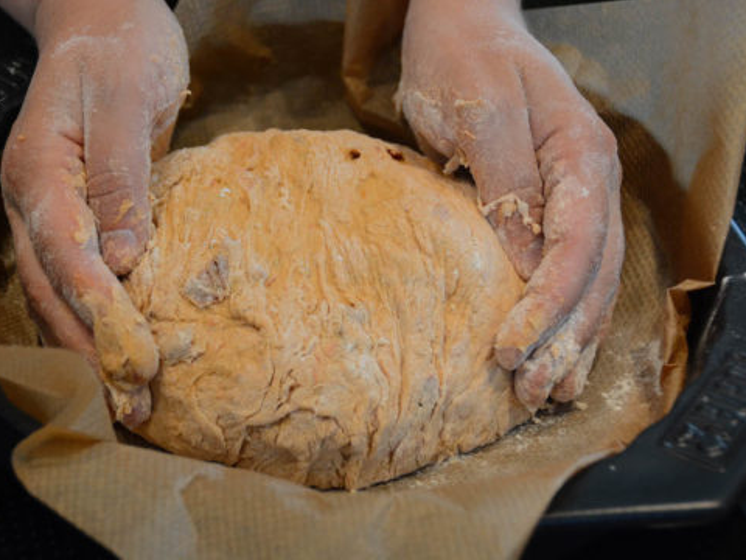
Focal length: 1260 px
width of the dough ball @ (322, 308) (inches) ... 7.3
the dough ball @ (322, 308) camera depth (inches) ... 21.6
